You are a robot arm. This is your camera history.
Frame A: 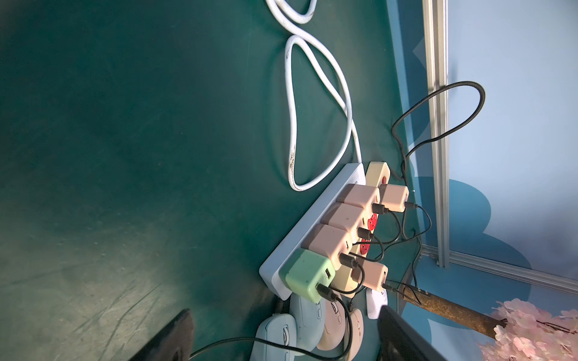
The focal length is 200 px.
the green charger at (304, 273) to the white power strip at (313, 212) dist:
3in
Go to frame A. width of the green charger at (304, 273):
2in
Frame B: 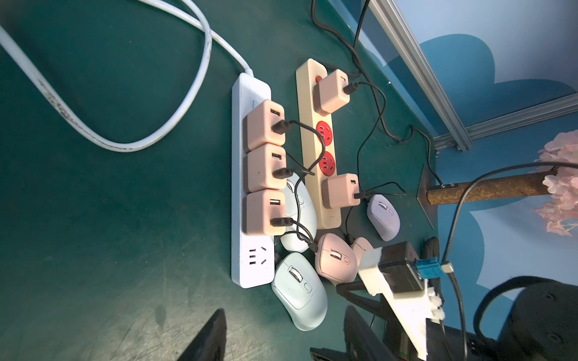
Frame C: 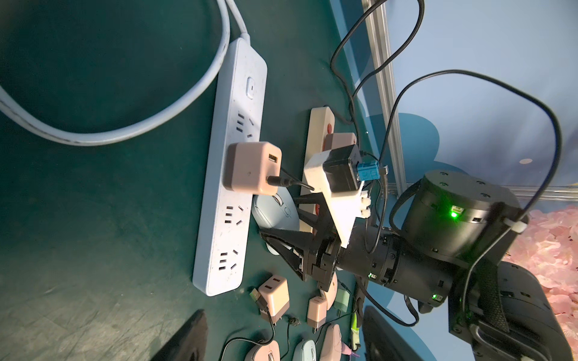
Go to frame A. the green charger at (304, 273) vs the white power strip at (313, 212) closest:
the green charger
